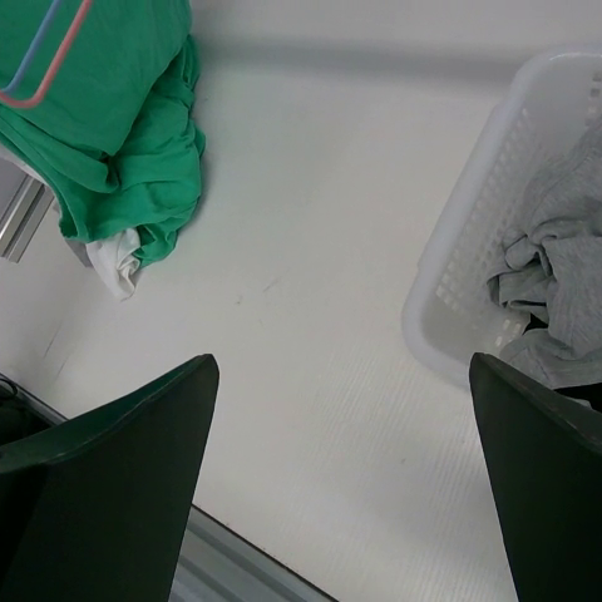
Q1. Is the white basket seen at (563, 87) to the gripper's left or to its right?
A1. right

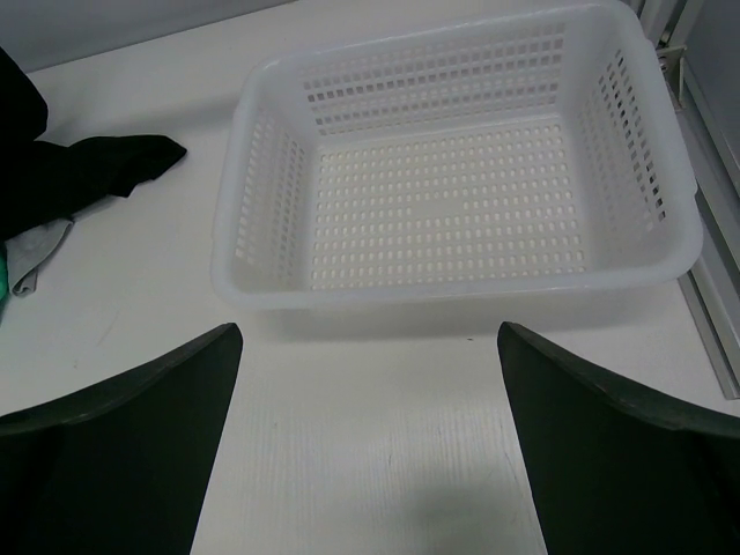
Q2. Is the white perforated plastic basket seen at (502, 155) to the gripper's left or to its right?
A2. right

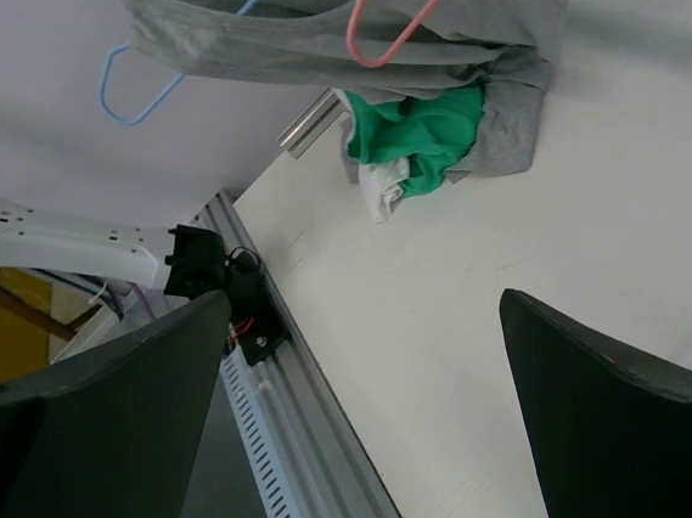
Q3. Is the garment seen at (491, 34) to the gripper's left or to its right?
A3. right

